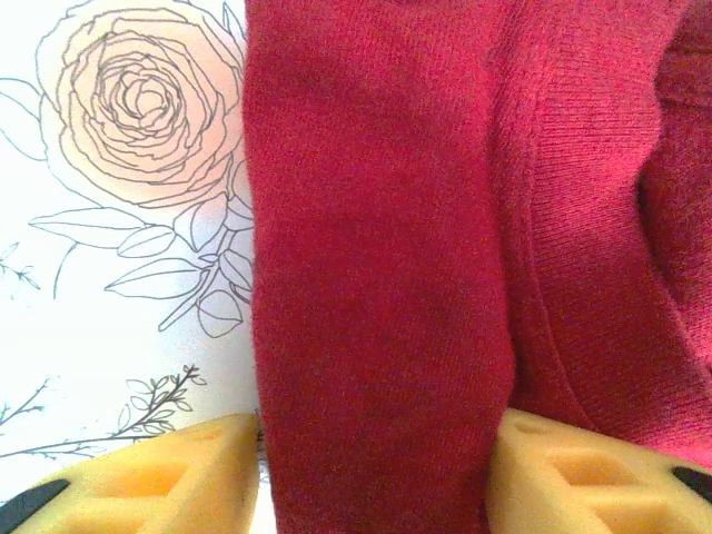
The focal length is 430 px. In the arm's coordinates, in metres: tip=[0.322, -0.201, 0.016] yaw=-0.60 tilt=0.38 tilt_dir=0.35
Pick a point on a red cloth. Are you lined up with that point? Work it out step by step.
Red cloth: at (473, 245)
Going straight down, the gripper lands at: (368, 426)
Gap right in the picture ≈ 0.018 m
Gap up in the picture ≈ 0.039 m
Picture right, in the arm's axes = (cos(yaw), sin(yaw)) = (cos(-0.60), sin(-0.60)) = (0.825, -0.565)
Picture up, in the arm's axes = (-sin(yaw), cos(yaw)) = (0.565, 0.825)
Move = gap right · picture right + gap up · picture up = 0.018 · (0.825, -0.565) + 0.039 · (0.565, 0.825) = (0.037, 0.022) m
Goal = tip + move = (0.322, -0.201) + (0.037, 0.022) = (0.359, -0.179) m
Distance to move = √(0.037² + 0.022²) = 0.043 m
Lined up (within 0.02 m)? 0.043 ≥ 0.02, so no
